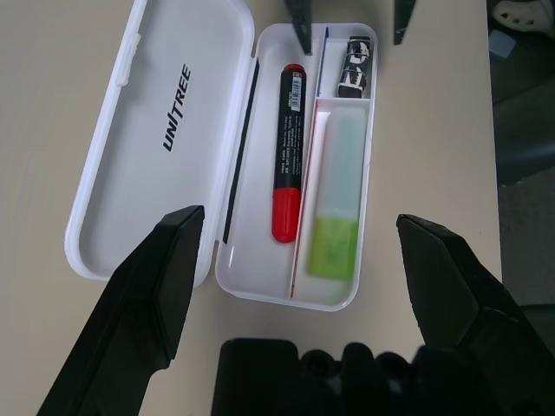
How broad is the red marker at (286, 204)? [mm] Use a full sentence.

The width across the red marker at (286, 204) works out to 17 mm.

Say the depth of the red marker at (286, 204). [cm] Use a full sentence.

Along the camera's viewing axis, the red marker at (286, 204) is 21.5 cm out.

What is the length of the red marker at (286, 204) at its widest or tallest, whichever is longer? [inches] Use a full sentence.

The actual length of the red marker at (286, 204) is close to 4.9 in.

